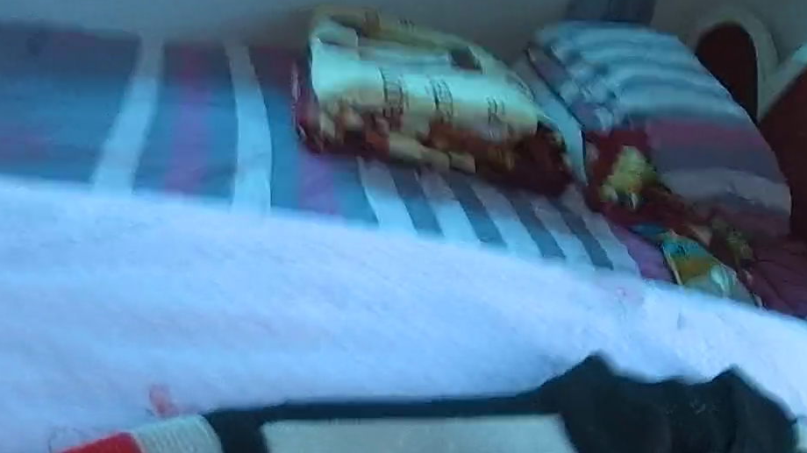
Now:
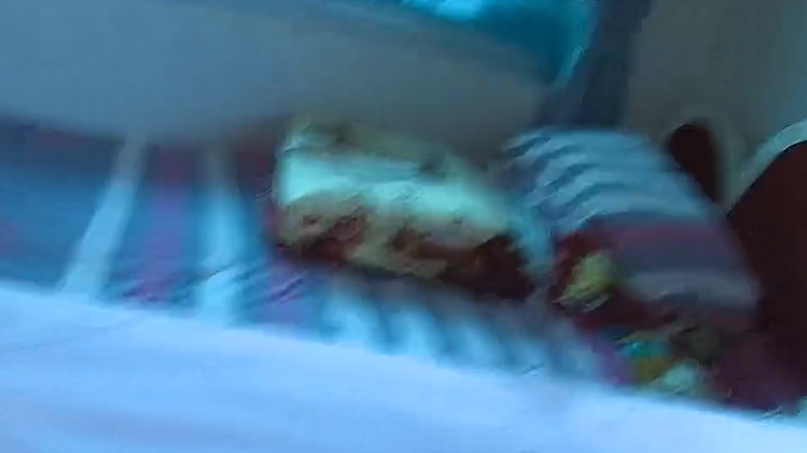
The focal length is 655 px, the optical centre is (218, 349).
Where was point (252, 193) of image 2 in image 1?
[276, 88]
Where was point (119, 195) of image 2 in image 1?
[143, 95]
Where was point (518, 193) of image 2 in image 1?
[551, 86]
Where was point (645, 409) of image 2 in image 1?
[699, 310]
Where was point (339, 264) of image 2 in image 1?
[369, 157]
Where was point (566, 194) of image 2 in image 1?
[599, 89]
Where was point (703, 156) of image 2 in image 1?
[733, 61]
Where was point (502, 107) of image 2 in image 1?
[529, 1]
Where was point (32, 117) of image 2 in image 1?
[46, 24]
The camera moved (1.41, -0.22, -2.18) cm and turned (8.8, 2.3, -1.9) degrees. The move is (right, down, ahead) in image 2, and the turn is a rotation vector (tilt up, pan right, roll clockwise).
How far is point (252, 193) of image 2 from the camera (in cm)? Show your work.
In image 1: (276, 88)
Lens distortion: too large to triangulate
Estimated depth ≈ 136.8 cm
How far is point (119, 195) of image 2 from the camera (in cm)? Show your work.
In image 1: (143, 95)
Lens distortion: too large to triangulate
Estimated depth ≈ 124.2 cm
